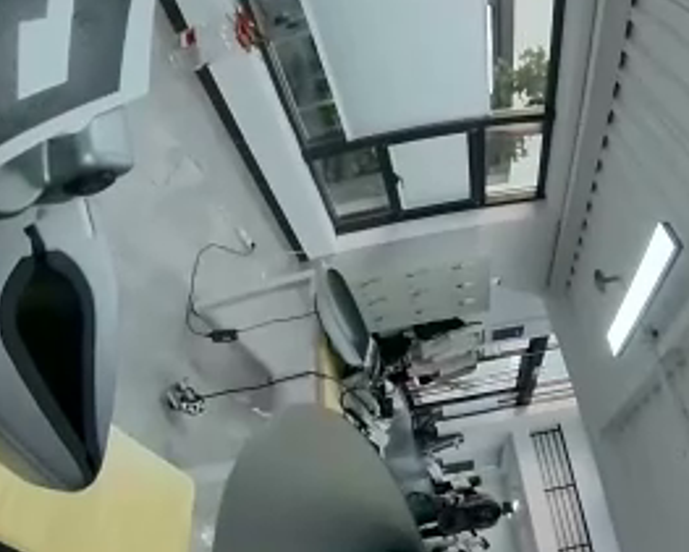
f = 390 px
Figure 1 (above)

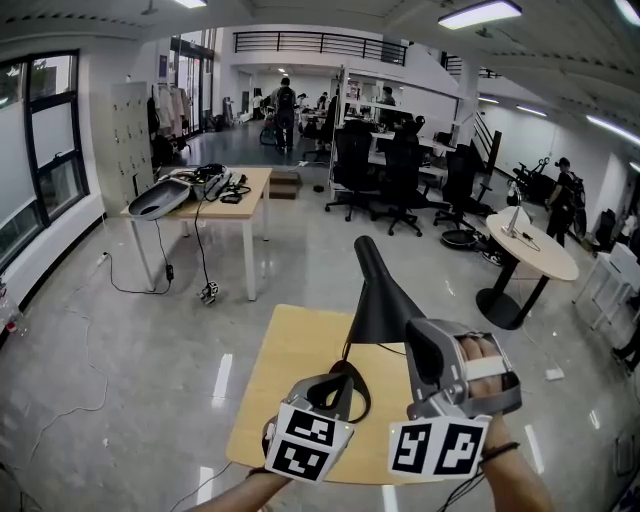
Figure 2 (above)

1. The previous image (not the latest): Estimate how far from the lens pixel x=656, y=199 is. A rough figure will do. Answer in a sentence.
The z-distance from the camera to pixel x=656, y=199 is 9.3 meters.
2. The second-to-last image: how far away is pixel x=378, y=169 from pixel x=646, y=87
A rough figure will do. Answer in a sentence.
As the crow flies, pixel x=646, y=87 to pixel x=378, y=169 is 8.3 meters.
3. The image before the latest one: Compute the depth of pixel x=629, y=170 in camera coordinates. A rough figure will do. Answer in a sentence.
The depth of pixel x=629, y=170 is 10.5 meters.
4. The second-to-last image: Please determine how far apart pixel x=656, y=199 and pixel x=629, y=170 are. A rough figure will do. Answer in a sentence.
The actual distance between pixel x=656, y=199 and pixel x=629, y=170 is close to 1.6 meters.
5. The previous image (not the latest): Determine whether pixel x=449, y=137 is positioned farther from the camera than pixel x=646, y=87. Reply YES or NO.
YES
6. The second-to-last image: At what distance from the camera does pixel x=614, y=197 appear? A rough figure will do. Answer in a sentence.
Pixel x=614, y=197 lies at roughly 11.6 meters from the camera.
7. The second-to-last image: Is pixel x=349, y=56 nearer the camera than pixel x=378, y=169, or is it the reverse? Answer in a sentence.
Of pixel x=349, y=56 and pixel x=378, y=169, the lower depth value goes to pixel x=349, y=56.
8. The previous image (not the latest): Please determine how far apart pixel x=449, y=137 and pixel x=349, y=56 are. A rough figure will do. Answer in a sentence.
The distance separating pixel x=449, y=137 and pixel x=349, y=56 is roughly 3.9 meters.
